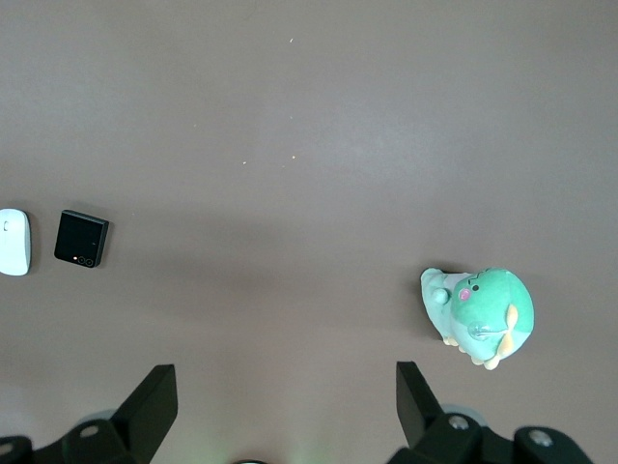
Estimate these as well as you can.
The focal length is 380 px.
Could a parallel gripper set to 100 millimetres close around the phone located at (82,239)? Yes.
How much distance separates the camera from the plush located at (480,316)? Around 475 millimetres.
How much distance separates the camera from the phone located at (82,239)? Around 615 millimetres.
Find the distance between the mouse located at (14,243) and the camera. Around 607 millimetres.
